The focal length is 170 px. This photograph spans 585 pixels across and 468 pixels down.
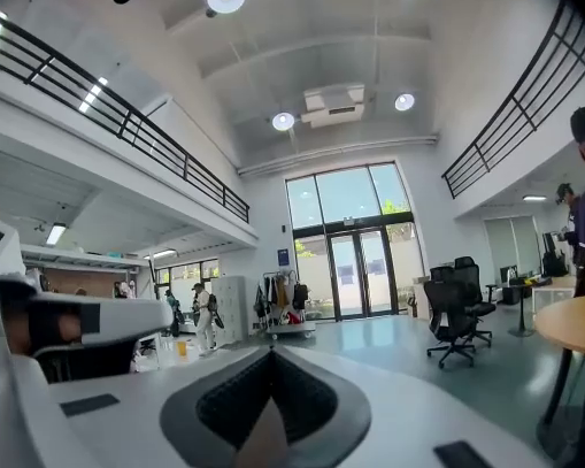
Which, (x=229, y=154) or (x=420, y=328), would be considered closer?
(x=420, y=328)

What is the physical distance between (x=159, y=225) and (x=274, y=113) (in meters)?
4.327

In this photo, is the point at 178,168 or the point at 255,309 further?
the point at 255,309

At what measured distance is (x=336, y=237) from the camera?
498.1 centimetres

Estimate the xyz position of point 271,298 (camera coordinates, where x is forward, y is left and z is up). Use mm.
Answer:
(4057, 495, -1588)

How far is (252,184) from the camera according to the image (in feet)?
18.226

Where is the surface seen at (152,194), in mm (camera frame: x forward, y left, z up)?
(1771, 1726, 551)

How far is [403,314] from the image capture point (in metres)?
4.093

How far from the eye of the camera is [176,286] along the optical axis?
530.4cm

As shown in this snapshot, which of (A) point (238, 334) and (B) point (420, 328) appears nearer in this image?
(B) point (420, 328)

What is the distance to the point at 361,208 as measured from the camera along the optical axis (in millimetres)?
5065

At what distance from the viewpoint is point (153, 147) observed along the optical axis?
2.072 meters

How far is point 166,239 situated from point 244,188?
3037mm

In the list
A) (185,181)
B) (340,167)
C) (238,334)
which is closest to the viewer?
(185,181)

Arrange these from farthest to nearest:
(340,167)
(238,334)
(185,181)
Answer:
(340,167) > (238,334) > (185,181)

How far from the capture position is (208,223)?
2.844 m

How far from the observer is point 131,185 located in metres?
1.493

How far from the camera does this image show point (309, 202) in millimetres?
5348

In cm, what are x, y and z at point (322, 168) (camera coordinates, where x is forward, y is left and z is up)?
(541.7, -95.2, 206.3)

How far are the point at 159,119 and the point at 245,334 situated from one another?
5.472 metres

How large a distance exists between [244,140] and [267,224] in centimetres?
288.7

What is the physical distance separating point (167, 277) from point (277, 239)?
4610 mm

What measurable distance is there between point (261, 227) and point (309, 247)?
1.541 metres
